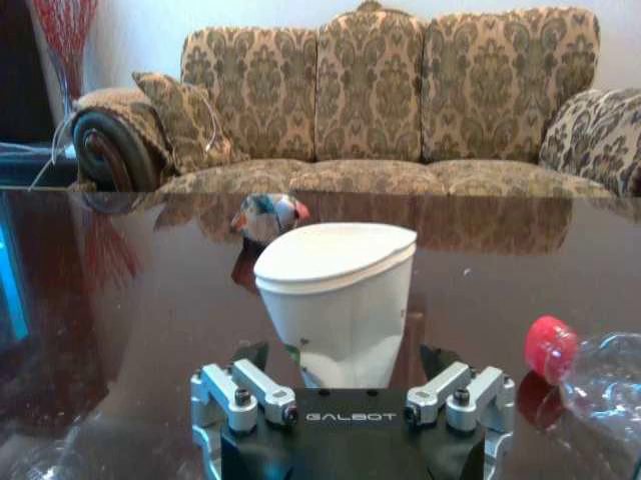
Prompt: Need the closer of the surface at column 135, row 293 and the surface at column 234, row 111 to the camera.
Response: The surface at column 135, row 293.

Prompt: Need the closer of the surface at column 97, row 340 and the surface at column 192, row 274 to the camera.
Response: The surface at column 97, row 340.

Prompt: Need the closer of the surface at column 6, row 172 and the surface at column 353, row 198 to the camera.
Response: The surface at column 353, row 198.

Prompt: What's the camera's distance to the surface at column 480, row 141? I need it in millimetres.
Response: About 1492 millimetres.

